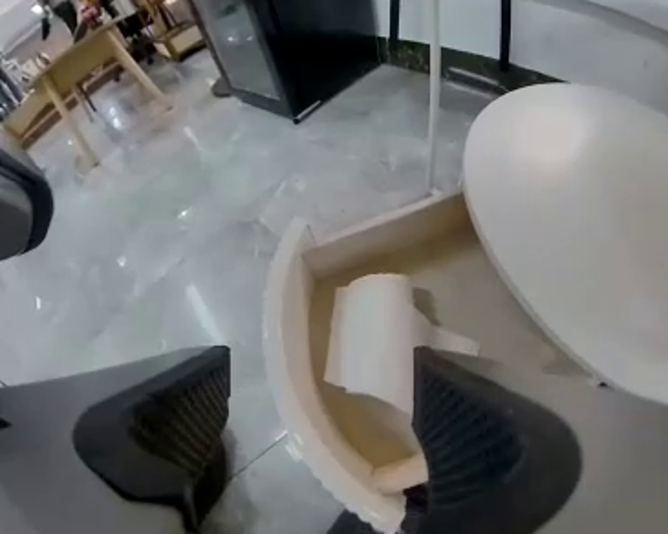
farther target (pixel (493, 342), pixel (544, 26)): pixel (544, 26)
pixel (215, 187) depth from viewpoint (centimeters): 71
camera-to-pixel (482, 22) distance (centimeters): 51
